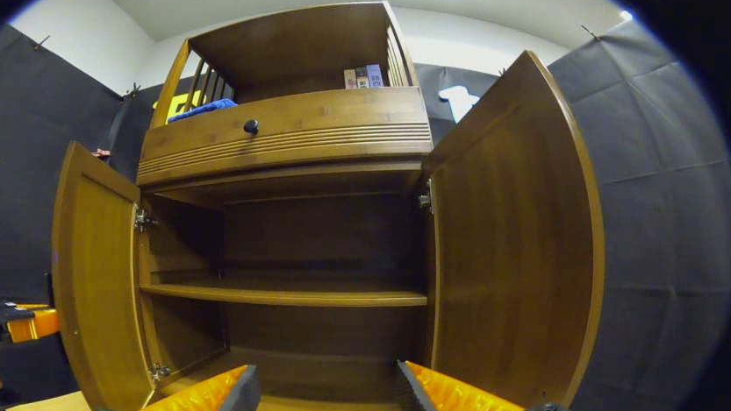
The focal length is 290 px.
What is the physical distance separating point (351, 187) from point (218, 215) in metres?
0.449

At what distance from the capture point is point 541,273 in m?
0.156

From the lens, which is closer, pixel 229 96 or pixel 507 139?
pixel 507 139

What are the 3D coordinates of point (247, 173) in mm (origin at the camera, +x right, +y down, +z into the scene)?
(-195, -66, 438)

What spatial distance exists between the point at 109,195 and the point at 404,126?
0.515 meters

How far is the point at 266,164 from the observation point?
427mm

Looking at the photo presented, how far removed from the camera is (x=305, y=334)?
69.3cm

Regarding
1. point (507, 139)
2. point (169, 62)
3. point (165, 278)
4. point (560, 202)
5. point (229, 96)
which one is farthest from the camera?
point (169, 62)

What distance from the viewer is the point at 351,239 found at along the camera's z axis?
28.97 inches

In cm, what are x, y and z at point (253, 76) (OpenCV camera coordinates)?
(-37.3, -53.9, 85.1)

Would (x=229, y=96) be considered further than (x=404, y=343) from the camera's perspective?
Yes

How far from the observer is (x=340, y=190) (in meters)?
0.599

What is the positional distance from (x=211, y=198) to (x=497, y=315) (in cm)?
64.1

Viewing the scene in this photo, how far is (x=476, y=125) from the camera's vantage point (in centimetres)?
24.5

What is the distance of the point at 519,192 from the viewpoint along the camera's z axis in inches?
7.40

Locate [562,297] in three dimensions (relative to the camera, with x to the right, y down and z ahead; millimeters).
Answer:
(121, 55, 130)

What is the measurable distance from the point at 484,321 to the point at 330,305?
0.778ft

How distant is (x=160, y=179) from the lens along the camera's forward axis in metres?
0.434

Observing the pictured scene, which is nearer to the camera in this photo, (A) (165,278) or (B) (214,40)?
(A) (165,278)

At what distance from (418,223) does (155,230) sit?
538 mm

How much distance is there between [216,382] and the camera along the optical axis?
97mm

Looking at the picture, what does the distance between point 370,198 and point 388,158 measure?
0.344m

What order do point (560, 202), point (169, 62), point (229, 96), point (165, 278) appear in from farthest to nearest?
point (169, 62) > point (229, 96) > point (165, 278) > point (560, 202)
